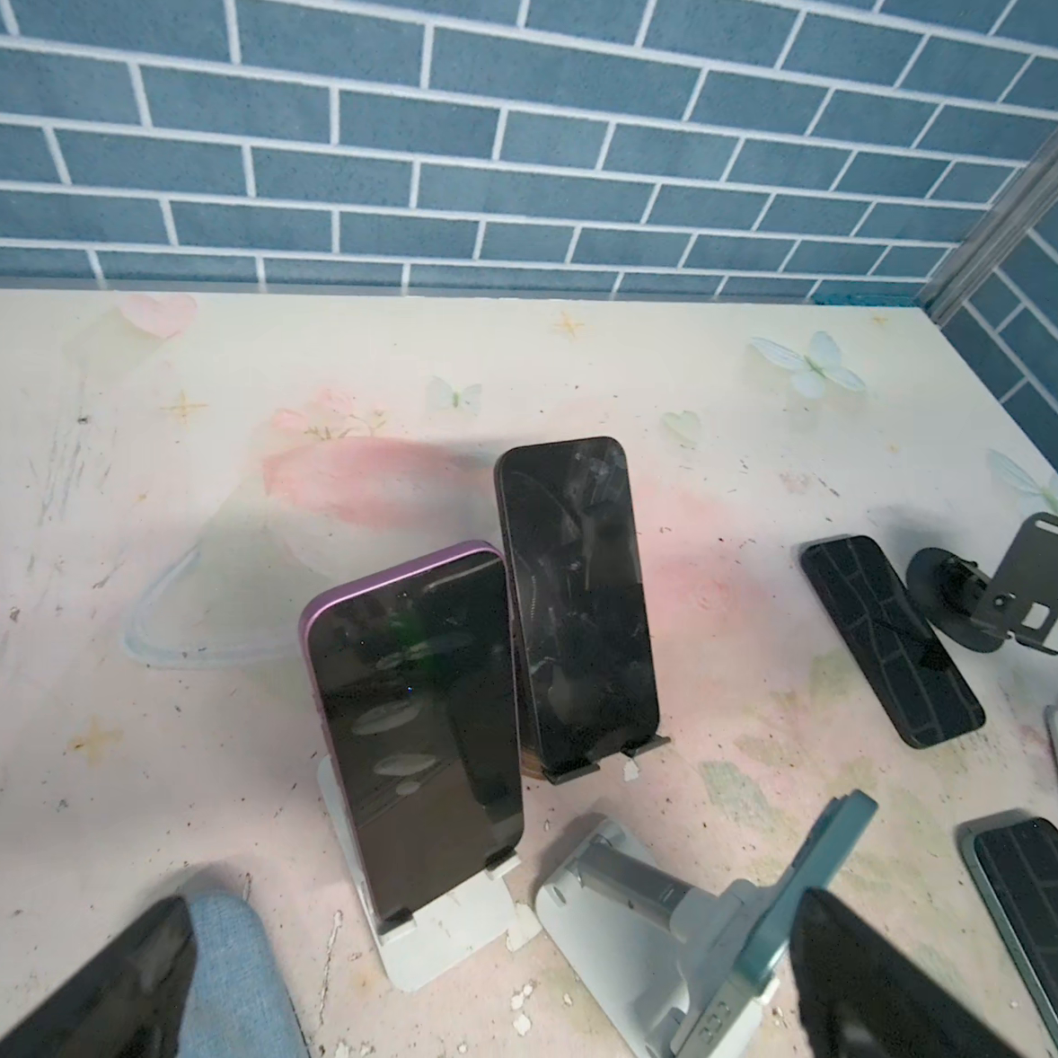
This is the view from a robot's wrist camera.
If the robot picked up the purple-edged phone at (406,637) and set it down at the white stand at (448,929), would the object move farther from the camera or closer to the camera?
farther
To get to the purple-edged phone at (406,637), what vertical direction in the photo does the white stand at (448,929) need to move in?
up
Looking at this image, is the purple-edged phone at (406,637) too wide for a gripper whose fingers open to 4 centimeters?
yes
